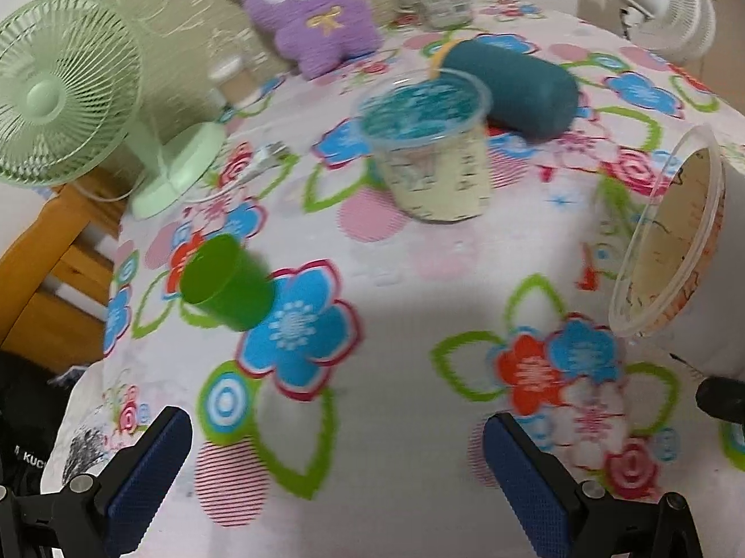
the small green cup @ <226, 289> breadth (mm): 47
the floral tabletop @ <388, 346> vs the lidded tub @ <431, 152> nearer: lidded tub
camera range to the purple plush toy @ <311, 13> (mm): 317
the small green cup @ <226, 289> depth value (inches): 7.9
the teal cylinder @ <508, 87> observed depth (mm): 179
